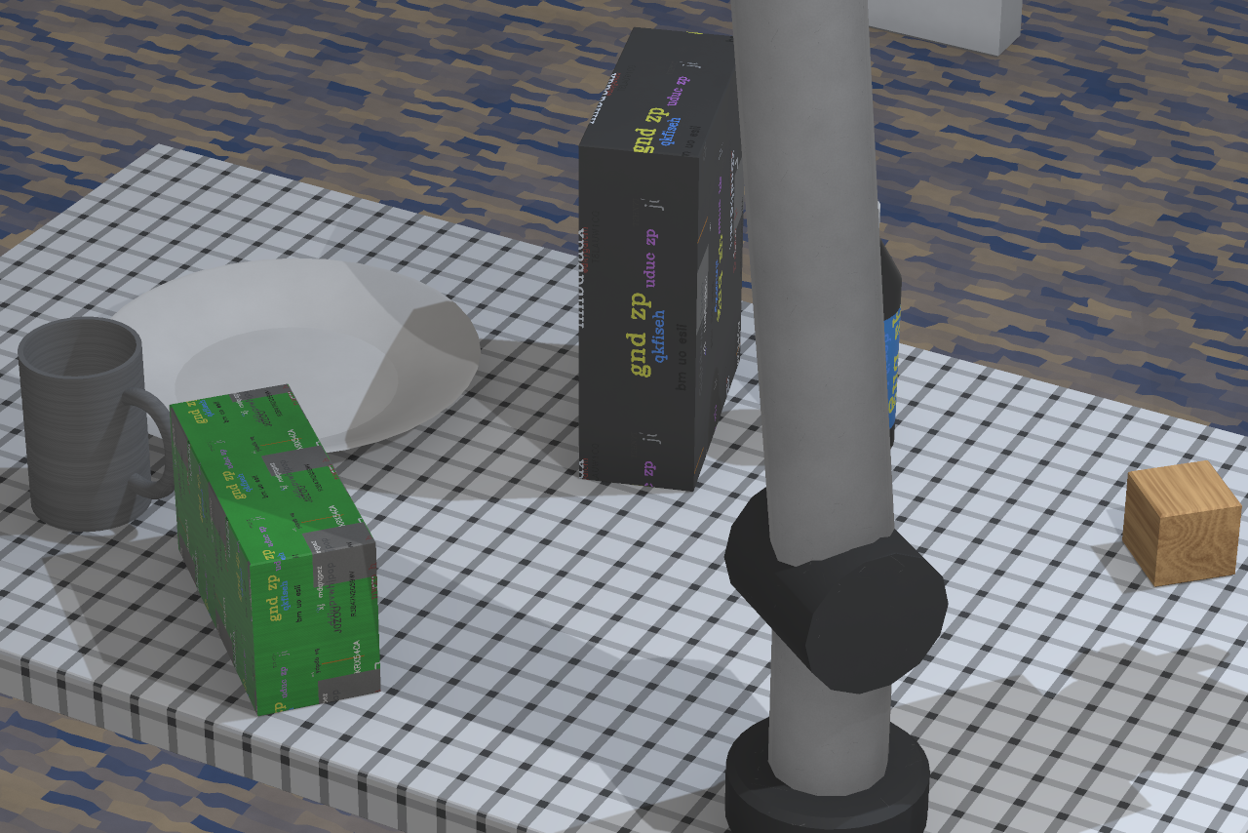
farther from camera (the box located at (276, 549) vs the spot at (1053, 292)) = spot at (1053, 292)
closer to viewer the spot at (544, 82) vs the spot at (1044, 394) = spot at (1044, 394)
closest between the plate located at (311, 339) and the spot at (287, 795) = plate located at (311, 339)
the block located at (1182, 523) observed depth (cm) = 210
the spot at (1051, 211) or the spot at (726, 672) in front = spot at (726, 672)
the spot at (745, 291) depth (from camera) (cm) = 380
